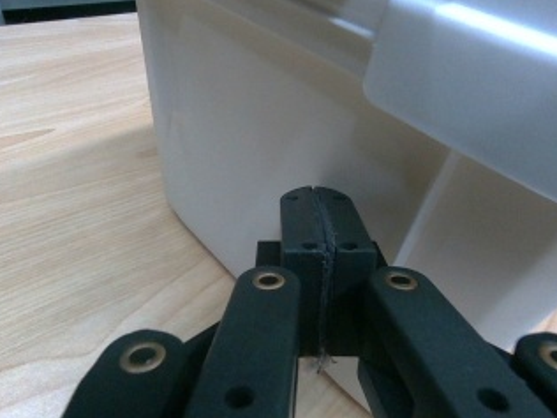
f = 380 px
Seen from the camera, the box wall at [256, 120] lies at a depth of 11.3cm.
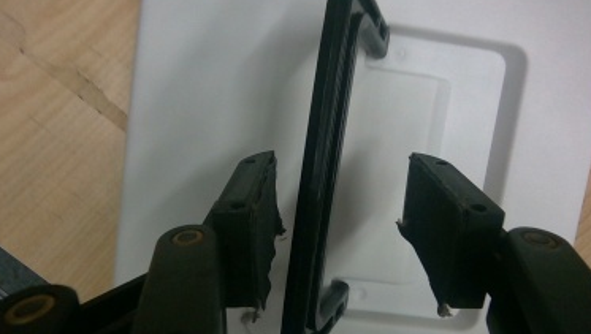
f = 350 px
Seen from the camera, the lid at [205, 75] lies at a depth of 15.1cm.
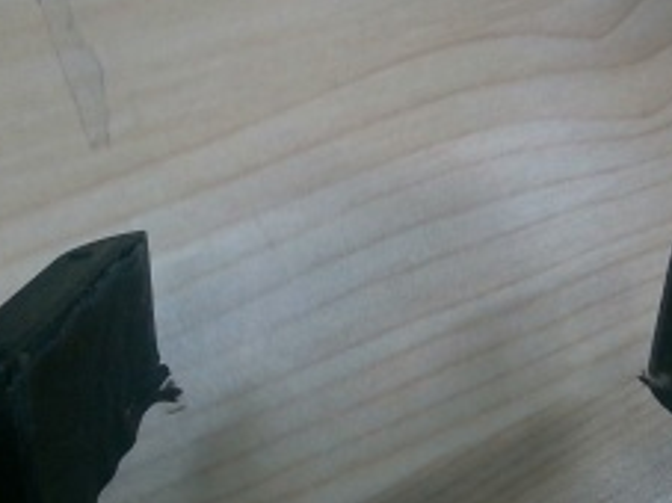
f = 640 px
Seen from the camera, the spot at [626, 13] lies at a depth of 15.9cm.
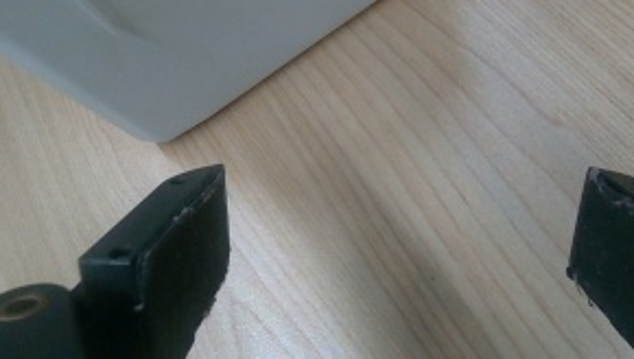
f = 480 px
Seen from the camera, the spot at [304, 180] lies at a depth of 17.7cm.
